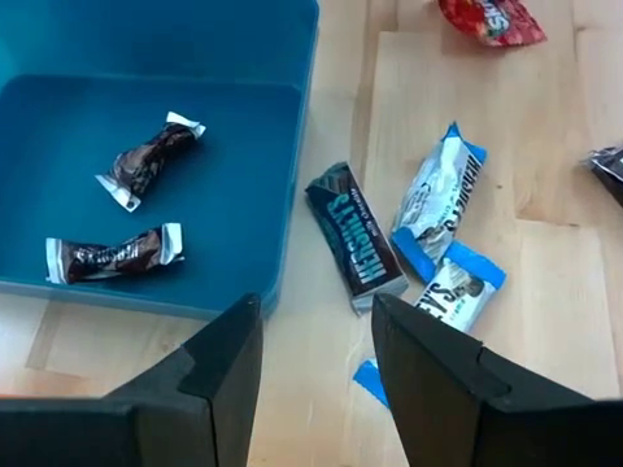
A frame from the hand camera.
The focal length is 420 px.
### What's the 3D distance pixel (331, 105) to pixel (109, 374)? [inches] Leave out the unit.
8.4

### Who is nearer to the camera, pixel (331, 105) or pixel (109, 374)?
pixel (109, 374)

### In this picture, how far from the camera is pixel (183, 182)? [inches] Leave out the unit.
10.4

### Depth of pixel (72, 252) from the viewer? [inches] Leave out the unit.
8.7

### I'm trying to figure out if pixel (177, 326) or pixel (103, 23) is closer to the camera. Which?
pixel (177, 326)

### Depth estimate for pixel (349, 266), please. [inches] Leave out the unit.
9.0

